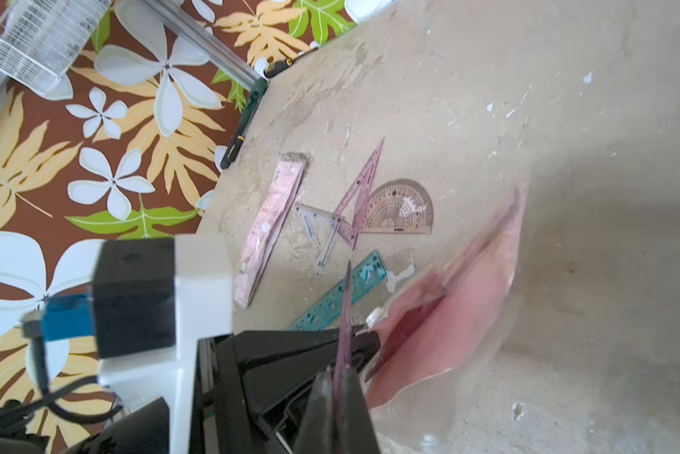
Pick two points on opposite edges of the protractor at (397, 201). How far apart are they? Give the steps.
True size: about 5.6 cm
Edges: (397, 179), (397, 233)
Apparent size = 233 - 179 = 54 px
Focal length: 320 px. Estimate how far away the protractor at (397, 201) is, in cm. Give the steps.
Depth = focal length * true size / apparent size = 320 * 5.6 / 54 = 33.2 cm
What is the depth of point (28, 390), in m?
0.579
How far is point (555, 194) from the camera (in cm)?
22.7
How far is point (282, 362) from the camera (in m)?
0.169
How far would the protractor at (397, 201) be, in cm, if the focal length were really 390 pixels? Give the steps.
Depth = focal length * true size / apparent size = 390 * 5.6 / 54 = 40.4 cm
